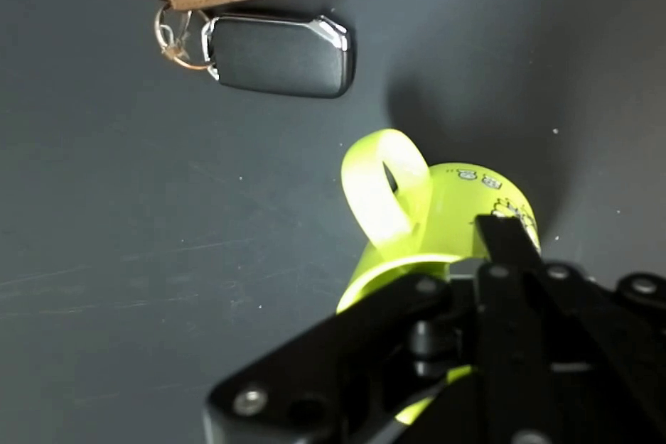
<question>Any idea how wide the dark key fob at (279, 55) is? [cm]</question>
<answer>About 3.6 centimetres.</answer>
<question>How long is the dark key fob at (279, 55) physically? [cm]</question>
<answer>Roughly 7.4 centimetres.</answer>
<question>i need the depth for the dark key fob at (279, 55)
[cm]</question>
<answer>I'd say 25.0 centimetres.</answer>
